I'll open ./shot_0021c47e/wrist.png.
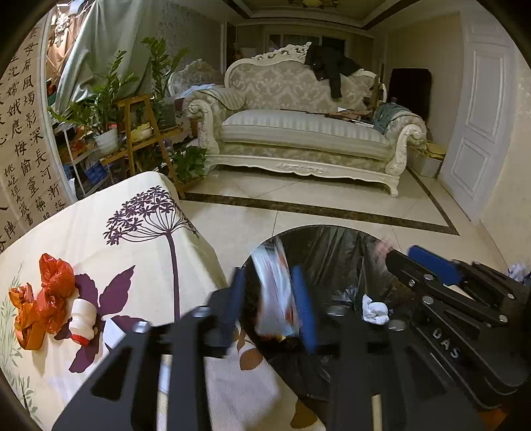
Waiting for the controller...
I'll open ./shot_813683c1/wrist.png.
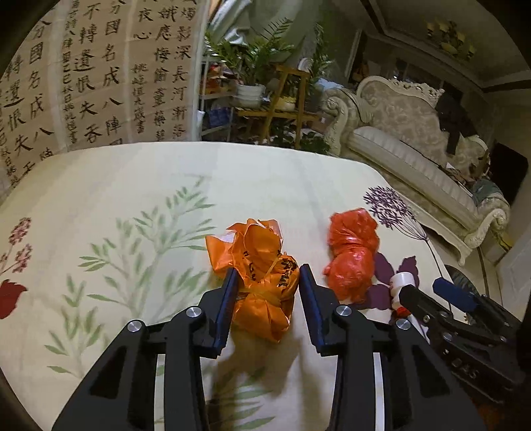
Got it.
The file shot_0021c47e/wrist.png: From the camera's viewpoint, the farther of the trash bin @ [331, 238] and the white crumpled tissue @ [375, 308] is the trash bin.
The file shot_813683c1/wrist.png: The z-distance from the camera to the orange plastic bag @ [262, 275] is 112mm.
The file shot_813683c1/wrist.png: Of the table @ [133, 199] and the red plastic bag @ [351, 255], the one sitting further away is the table.
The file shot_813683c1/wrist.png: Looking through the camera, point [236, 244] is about 124mm away.
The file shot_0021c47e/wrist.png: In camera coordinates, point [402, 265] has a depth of 124mm.
